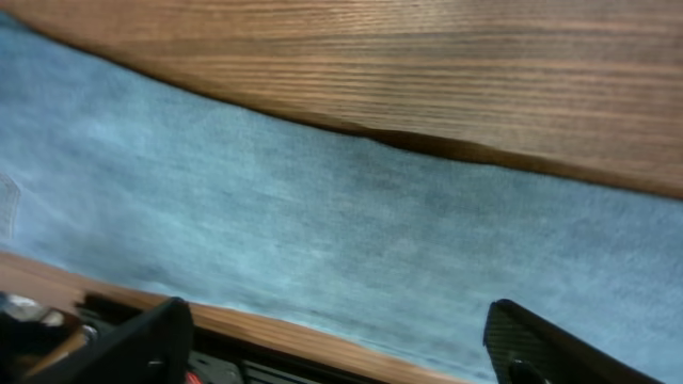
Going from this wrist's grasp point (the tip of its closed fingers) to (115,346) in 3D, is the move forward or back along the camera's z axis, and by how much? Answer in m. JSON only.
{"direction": "back", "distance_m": 0.030}

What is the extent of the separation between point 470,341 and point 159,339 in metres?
0.237

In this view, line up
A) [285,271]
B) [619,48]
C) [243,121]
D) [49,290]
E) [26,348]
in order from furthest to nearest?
1. [26,348]
2. [49,290]
3. [285,271]
4. [243,121]
5. [619,48]

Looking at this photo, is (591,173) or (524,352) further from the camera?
(591,173)

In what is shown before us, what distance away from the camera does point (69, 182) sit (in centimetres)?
32.9

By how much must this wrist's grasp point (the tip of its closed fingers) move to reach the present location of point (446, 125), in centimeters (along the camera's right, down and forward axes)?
(5.8, -7.0, 9.1)

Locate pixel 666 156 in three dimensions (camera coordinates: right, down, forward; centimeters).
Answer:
(15.2, -1.6, 15.8)

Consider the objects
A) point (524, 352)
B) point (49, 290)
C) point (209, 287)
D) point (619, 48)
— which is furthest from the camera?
point (49, 290)

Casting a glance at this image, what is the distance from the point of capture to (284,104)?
212 millimetres

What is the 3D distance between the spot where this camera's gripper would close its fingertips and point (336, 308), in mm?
198

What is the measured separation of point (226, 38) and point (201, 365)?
0.332m

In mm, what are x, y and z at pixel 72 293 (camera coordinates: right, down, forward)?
(-351, 136, 452)

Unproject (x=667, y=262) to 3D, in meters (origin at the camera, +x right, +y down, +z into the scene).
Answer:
(0.174, 0.038, 0.181)

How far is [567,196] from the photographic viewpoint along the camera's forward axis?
0.597 feet

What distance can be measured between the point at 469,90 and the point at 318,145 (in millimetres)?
91

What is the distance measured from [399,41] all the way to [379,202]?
0.096m

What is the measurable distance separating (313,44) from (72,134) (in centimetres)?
24.1

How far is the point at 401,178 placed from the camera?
209mm

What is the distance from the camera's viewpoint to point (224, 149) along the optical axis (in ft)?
0.788

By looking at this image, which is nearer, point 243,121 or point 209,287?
point 243,121

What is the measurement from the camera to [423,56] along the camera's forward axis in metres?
0.172

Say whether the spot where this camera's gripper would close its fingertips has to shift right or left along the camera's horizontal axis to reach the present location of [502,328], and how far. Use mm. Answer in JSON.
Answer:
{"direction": "right", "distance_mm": 41}

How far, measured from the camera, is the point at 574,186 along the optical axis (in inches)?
7.01

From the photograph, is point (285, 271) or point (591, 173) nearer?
point (591, 173)

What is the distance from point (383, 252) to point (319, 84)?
0.389 feet

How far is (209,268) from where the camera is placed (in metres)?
0.318

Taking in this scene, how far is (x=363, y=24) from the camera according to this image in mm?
174
